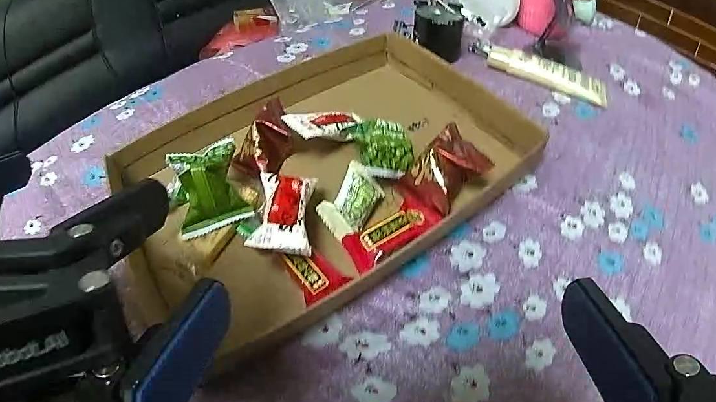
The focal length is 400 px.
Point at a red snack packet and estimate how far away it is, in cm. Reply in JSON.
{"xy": [449, 161], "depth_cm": 26.8}
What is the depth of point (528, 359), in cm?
19.9
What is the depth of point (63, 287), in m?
0.064
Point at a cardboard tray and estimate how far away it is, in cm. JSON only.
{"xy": [384, 76], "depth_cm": 39.1}
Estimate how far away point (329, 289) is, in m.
0.214
